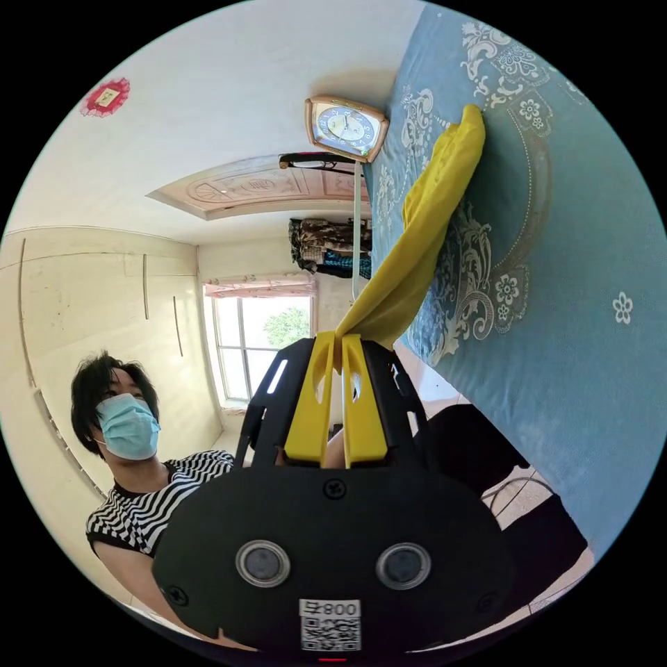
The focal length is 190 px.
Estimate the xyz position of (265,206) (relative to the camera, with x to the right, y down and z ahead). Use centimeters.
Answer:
(-80.3, -154.0, 186.6)

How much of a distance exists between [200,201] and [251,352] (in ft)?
9.471

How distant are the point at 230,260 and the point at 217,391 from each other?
2816 millimetres

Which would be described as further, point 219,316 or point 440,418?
point 219,316

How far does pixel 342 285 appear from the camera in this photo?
10.343 ft

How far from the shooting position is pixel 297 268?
3.068 m

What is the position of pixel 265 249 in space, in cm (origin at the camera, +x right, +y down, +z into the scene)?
(-117.9, -151.6, 295.4)

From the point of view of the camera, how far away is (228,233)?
100.41 inches

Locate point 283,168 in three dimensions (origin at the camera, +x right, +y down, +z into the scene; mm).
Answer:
(-363, -1205, 1035)

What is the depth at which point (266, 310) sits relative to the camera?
3.459 meters

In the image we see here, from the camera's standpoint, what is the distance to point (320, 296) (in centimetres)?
322.2

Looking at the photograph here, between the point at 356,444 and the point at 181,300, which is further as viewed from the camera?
the point at 181,300

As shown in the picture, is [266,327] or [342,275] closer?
[342,275]

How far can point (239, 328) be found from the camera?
358.8cm

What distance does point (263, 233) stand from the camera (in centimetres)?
270.9

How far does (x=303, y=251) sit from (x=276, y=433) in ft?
8.271

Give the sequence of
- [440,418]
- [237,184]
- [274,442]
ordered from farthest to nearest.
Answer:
[237,184]
[440,418]
[274,442]

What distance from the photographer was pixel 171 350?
8.516ft

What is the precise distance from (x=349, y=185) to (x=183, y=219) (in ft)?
6.591

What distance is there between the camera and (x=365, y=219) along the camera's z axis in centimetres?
211.2

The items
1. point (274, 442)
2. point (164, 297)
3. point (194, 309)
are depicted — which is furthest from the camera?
point (194, 309)

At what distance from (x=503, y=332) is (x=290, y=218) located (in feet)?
8.613

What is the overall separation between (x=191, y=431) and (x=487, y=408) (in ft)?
14.393
